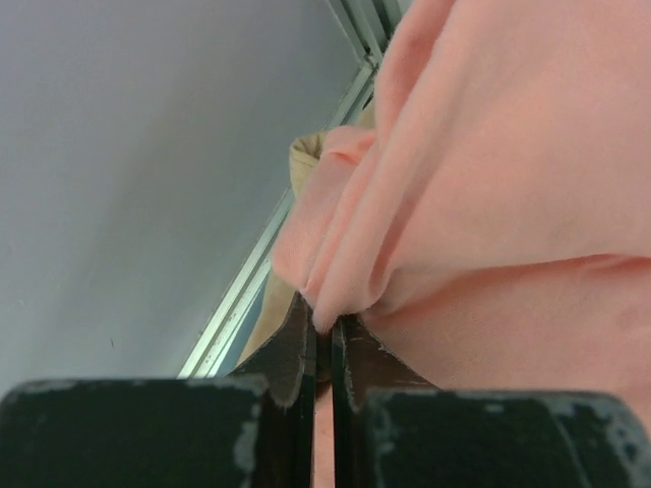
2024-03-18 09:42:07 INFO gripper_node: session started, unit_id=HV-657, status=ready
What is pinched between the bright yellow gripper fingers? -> The fingers are black, not yellow; they pinch pink cloth.
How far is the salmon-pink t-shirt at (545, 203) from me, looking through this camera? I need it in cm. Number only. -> 14.0
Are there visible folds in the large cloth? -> Yes, it has folds.
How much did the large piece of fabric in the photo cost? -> The photo can't show what the fabric cost.
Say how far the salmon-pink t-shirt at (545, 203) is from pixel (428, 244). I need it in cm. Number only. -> 4.1
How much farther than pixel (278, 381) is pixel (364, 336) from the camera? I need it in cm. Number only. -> 2.7
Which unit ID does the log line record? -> The log line records the unit ID HV-657.
